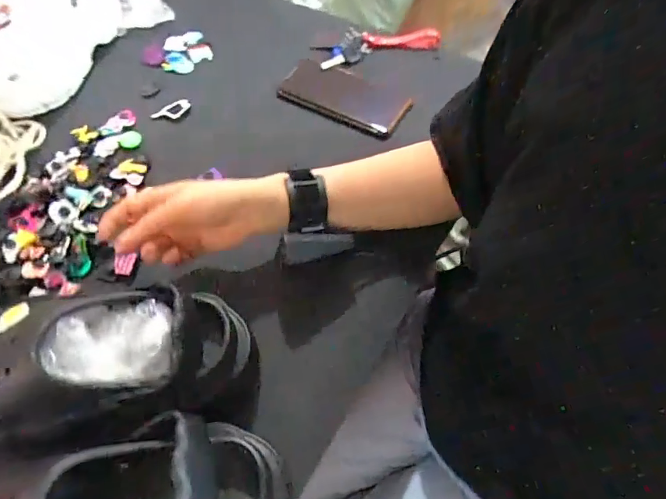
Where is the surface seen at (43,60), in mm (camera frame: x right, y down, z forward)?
(-362, -237, 584)

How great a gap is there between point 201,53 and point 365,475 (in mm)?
600

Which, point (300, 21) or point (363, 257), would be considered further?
point (300, 21)

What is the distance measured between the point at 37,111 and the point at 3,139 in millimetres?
52

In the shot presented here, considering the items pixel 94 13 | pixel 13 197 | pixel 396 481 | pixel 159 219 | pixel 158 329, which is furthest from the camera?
pixel 94 13

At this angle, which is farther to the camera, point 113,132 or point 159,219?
point 113,132

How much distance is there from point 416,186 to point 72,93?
475 mm

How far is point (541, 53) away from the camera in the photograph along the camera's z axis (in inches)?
14.98

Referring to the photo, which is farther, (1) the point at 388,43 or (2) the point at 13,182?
(1) the point at 388,43

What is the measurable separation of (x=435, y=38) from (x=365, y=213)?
1.023ft

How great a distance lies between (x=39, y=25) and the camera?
576mm

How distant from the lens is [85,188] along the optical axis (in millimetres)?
525

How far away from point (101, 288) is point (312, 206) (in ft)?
0.76

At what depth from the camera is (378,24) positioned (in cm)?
93.6

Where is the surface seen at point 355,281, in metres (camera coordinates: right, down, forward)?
(0.023, 0.032, 0.458)

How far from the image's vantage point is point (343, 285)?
452 mm

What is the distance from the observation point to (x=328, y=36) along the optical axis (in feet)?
2.24

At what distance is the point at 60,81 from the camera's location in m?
0.60

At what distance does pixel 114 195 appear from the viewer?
20.72 inches

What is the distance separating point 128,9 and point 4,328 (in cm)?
53.0

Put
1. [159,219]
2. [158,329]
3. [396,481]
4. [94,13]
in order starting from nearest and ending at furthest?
[158,329] < [159,219] < [396,481] < [94,13]

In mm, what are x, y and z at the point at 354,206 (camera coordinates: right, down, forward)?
(20, -41, 445)

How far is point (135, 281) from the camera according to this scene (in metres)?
0.47
